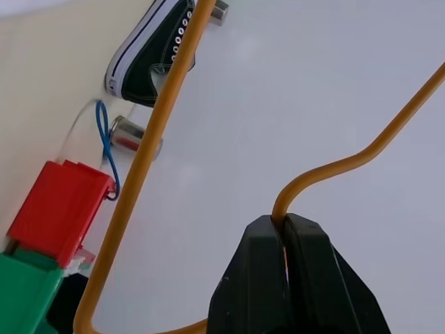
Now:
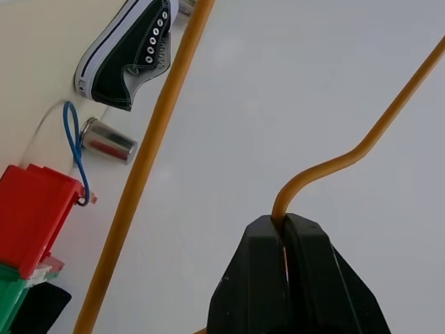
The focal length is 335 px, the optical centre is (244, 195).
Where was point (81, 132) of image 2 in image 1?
[110, 130]
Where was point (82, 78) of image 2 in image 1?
[112, 77]
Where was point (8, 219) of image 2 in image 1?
[47, 212]
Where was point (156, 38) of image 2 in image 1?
[182, 37]
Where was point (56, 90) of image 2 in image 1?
[88, 89]
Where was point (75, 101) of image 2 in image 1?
[106, 100]
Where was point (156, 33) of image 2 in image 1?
[181, 32]
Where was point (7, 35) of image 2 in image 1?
[49, 38]
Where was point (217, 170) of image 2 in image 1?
[240, 166]
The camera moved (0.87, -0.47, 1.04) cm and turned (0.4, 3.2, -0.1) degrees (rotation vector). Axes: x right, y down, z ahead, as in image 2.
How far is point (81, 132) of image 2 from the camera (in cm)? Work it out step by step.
In image 1: (110, 130)
Lens distortion: small
Without the rotation = (110, 130) rotated by (-0.4, -3.2, 0.1) degrees = (88, 131)
Shift in x = 88 − 81 = 7 px, too small to triangulate
Depth by eye ≈ 56.4 cm
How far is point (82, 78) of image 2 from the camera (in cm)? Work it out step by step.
In image 1: (112, 77)
Lens distortion: small
Without the rotation = (112, 77) rotated by (-0.4, -3.2, 0.1) degrees = (90, 77)
Shift in x = 90 − 82 = 8 px, too small to triangulate
Depth by eye ≈ 44.8 cm
